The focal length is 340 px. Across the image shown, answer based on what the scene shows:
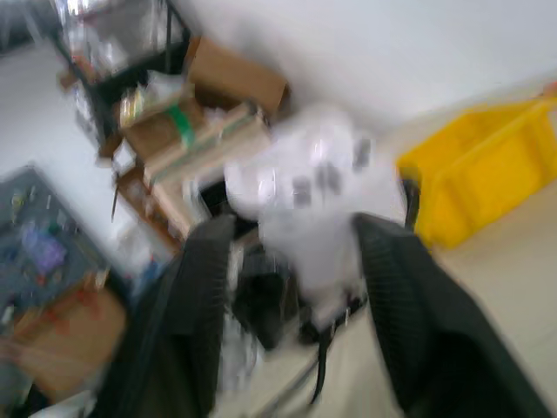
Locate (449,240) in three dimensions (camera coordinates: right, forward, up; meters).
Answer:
(0.173, 0.339, -0.033)

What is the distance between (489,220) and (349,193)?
299 mm

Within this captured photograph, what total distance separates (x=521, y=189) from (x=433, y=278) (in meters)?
0.35

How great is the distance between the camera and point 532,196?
1.121 ft

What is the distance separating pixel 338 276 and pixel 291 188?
0.03m

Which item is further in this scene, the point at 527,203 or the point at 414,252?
the point at 527,203

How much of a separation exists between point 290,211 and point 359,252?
2.2cm

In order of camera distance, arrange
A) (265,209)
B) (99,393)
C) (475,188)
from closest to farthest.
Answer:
(99,393) → (265,209) → (475,188)

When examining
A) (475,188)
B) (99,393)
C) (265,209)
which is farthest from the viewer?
(475,188)

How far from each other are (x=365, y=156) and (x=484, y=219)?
11.24 inches

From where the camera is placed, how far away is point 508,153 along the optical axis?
331 millimetres

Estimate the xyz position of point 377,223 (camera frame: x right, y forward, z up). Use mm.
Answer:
(26, 87, -4)

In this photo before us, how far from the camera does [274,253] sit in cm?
11.5

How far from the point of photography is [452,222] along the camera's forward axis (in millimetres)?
336

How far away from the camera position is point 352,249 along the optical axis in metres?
0.11

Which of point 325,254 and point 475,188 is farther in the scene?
point 475,188

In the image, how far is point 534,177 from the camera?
1.121 feet

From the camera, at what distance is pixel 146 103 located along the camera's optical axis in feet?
3.59

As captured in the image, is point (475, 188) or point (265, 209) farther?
point (475, 188)

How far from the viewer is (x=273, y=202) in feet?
0.33

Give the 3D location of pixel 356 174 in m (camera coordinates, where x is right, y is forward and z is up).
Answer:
(0.027, 0.115, 0.011)

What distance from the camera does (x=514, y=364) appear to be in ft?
0.18

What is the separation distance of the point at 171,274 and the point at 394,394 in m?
0.06
